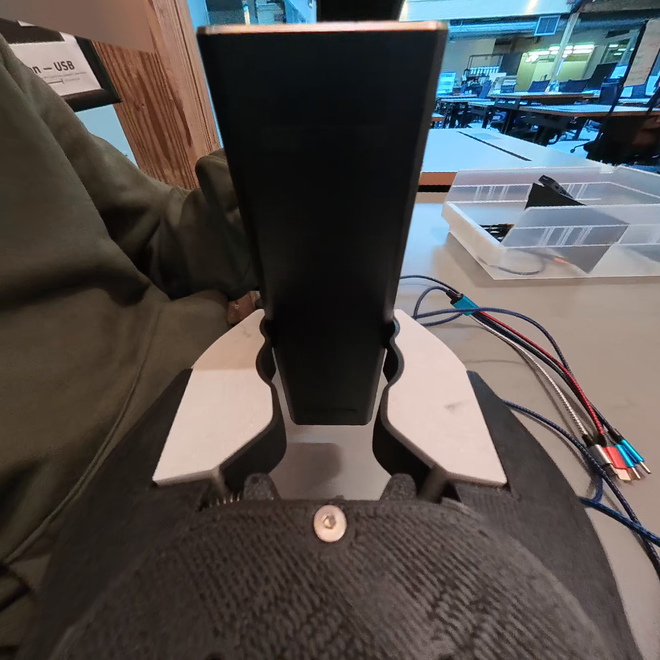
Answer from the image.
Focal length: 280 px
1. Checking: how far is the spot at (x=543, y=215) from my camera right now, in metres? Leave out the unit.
0.323
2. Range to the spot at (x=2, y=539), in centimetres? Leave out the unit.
14.3
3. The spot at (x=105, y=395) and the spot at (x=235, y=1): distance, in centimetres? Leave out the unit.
623.4
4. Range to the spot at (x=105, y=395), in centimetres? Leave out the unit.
18.8
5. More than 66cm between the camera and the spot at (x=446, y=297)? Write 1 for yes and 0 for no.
0
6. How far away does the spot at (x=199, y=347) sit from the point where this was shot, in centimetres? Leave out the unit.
26.3
